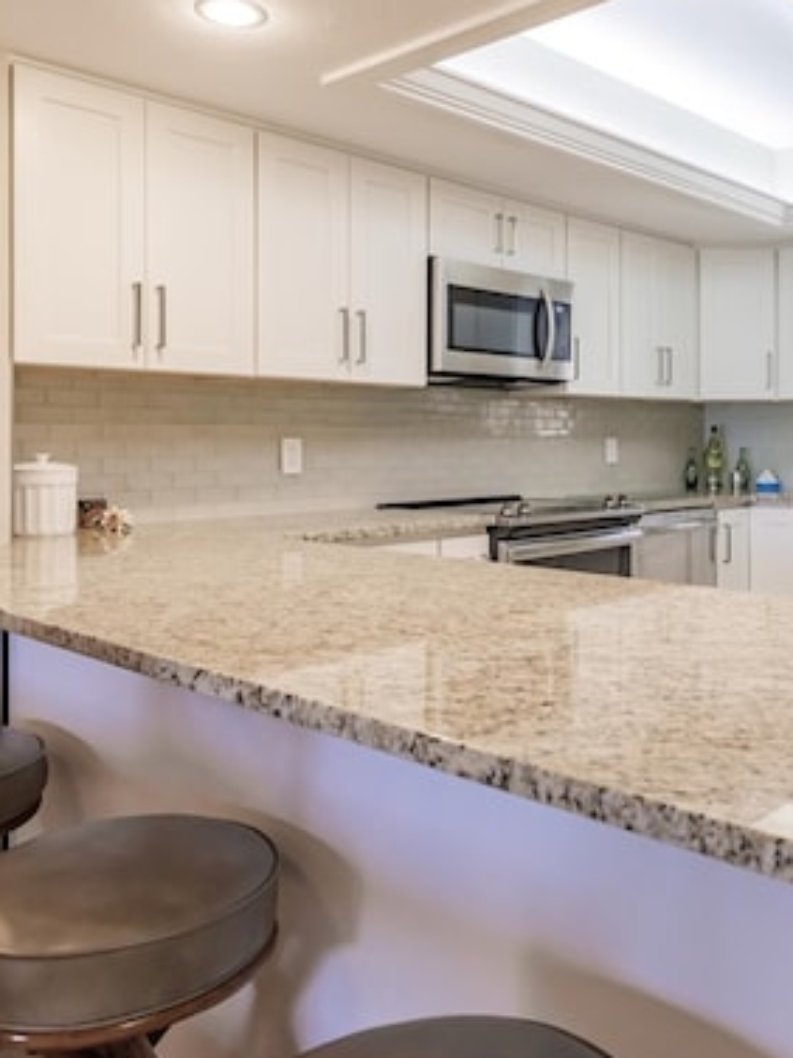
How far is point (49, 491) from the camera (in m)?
2.539
